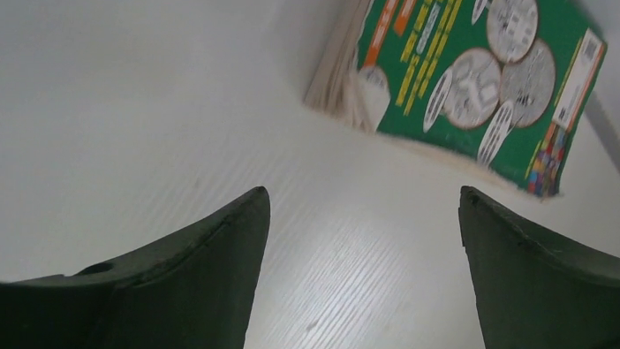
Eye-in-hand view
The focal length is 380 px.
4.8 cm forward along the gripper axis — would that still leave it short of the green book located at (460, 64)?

yes

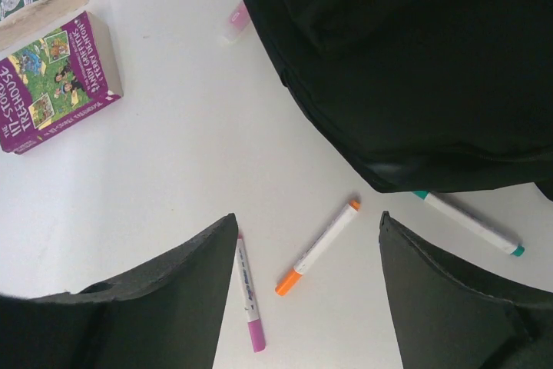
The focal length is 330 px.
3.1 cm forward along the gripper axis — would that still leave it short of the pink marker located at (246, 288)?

yes

